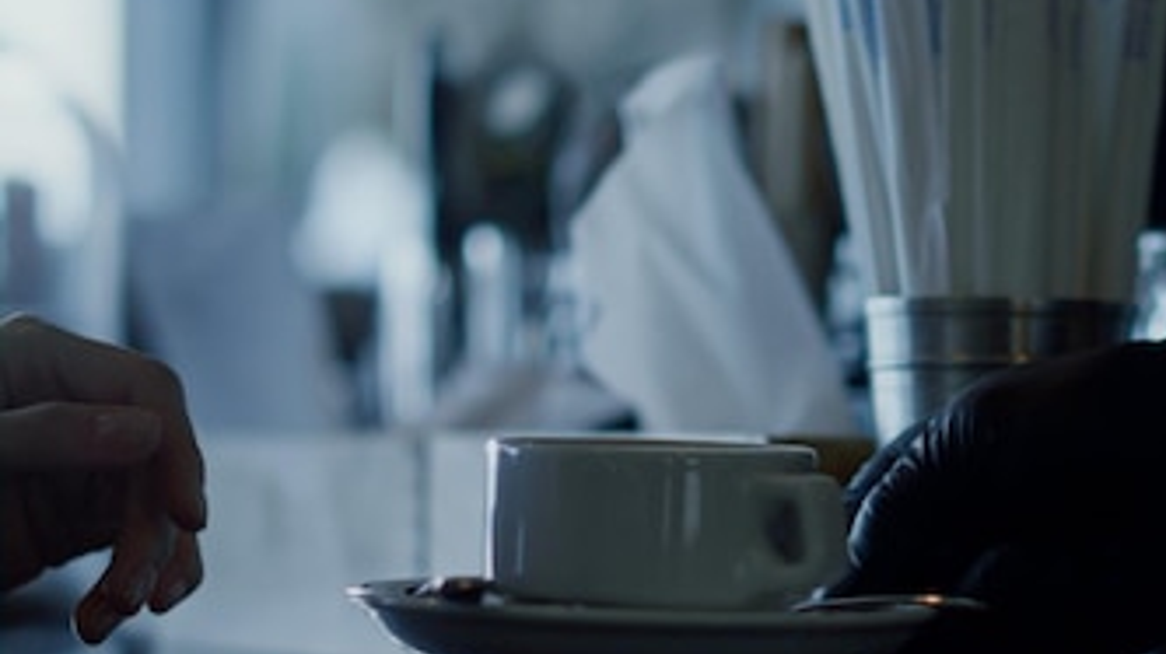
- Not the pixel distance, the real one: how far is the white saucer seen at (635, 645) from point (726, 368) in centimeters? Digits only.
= 40.1
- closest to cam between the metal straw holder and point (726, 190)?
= metal straw holder
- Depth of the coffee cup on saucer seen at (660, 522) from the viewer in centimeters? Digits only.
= 103.5
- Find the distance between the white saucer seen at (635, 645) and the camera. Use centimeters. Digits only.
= 100.0
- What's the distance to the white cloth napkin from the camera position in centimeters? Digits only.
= 140.2
